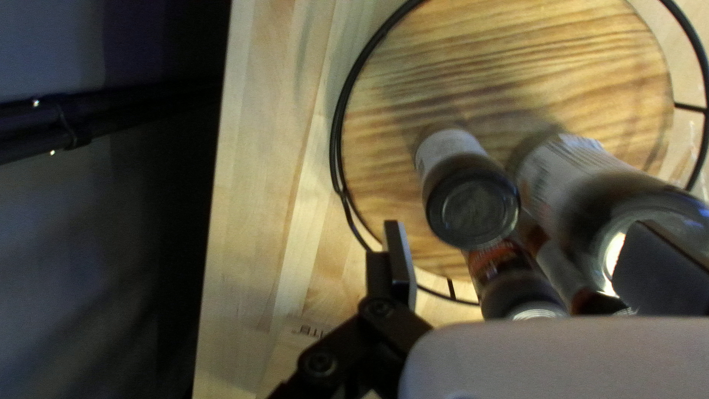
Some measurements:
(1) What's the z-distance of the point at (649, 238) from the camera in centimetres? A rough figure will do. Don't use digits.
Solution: Thirteen centimetres
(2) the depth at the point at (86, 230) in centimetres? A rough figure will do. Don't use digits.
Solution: Forty-two centimetres
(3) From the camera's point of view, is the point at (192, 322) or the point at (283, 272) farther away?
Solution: The point at (192, 322)
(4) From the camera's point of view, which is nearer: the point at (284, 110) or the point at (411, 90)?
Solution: The point at (411, 90)
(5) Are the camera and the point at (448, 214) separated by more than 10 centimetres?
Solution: Yes
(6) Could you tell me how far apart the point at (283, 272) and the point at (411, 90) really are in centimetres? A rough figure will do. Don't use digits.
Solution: Twenty-one centimetres
